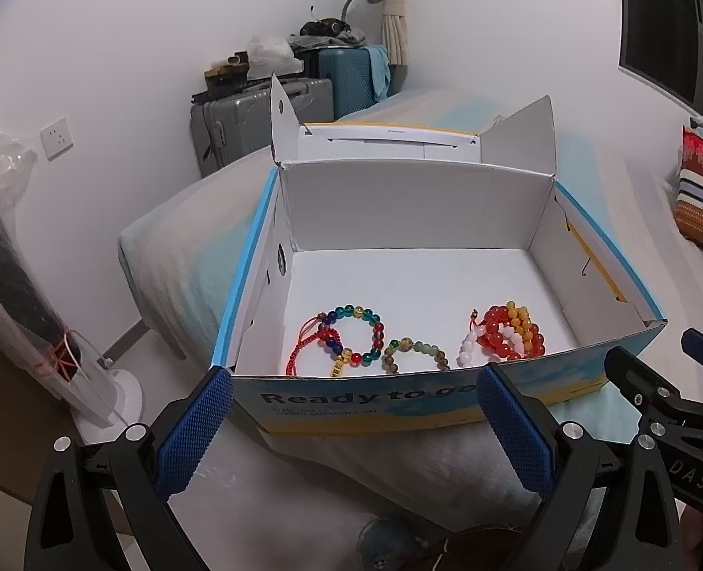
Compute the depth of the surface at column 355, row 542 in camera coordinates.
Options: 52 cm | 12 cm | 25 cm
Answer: 52 cm
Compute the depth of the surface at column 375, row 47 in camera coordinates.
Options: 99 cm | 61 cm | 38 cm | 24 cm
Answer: 99 cm
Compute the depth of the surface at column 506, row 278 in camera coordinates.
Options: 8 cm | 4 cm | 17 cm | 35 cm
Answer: 35 cm
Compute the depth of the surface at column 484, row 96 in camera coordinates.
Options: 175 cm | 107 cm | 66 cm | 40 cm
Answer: 107 cm
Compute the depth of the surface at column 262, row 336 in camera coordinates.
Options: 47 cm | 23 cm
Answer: 23 cm
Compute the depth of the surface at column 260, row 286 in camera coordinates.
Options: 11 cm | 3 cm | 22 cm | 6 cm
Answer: 22 cm
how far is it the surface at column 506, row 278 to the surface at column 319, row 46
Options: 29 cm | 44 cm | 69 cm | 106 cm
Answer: 106 cm
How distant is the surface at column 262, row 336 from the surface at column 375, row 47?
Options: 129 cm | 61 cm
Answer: 129 cm
